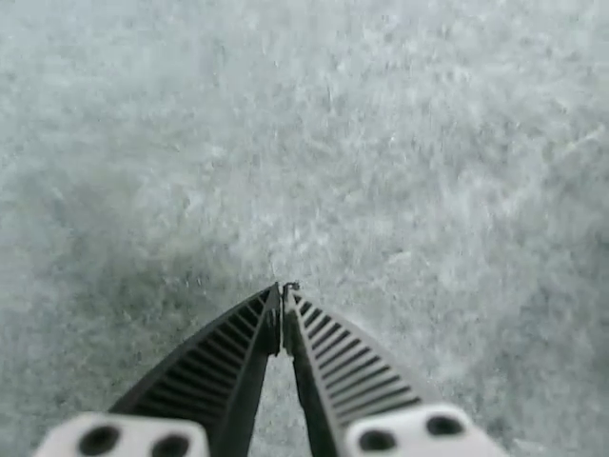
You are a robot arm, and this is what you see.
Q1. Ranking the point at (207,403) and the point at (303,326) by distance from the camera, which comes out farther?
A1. the point at (303,326)

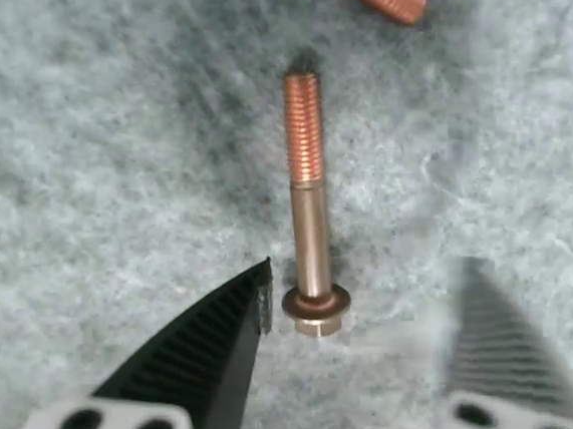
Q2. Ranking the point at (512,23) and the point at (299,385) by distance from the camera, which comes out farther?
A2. the point at (299,385)

